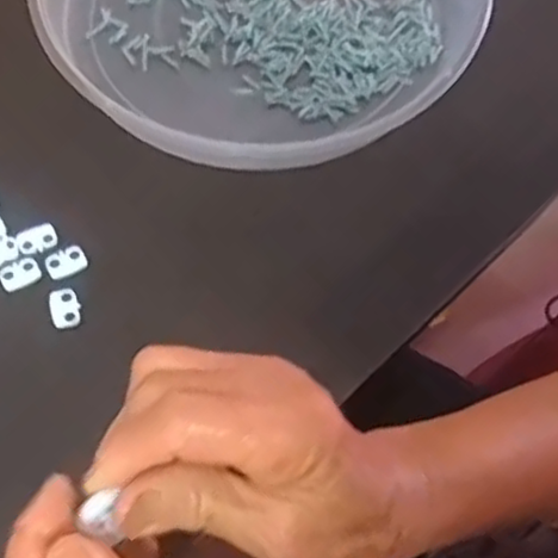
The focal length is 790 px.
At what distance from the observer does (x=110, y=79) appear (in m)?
0.42

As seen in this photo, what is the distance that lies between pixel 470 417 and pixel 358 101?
18.5cm

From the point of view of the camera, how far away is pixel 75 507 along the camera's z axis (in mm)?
249

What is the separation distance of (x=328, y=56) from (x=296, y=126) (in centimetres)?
5.0

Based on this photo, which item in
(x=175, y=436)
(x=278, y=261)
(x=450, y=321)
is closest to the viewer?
(x=175, y=436)

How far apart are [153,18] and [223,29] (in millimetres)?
40

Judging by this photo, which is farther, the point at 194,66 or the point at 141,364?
the point at 194,66

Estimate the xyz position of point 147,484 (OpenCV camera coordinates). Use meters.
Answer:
(-0.043, 0.066, 0.248)

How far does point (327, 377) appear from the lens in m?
0.60

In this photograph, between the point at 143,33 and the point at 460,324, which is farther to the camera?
the point at 460,324

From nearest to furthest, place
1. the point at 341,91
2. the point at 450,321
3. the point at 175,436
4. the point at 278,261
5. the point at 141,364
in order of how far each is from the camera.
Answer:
1. the point at 175,436
2. the point at 141,364
3. the point at 341,91
4. the point at 278,261
5. the point at 450,321

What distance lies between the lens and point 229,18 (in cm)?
44.6

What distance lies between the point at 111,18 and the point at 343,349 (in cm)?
29.1

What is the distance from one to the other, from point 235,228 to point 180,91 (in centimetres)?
17.2

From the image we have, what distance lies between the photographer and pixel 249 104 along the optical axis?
42.2cm

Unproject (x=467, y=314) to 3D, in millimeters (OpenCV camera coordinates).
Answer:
(281, 54, 1210)

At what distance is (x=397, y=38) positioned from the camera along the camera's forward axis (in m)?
0.45

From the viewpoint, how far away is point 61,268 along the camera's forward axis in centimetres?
36.7

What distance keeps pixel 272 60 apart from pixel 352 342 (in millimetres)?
244

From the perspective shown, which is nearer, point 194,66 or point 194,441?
point 194,441

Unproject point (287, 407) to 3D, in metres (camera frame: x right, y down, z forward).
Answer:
(0.003, 0.041, 0.249)

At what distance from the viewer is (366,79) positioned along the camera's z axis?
1.416 feet

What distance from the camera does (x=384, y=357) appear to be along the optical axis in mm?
608
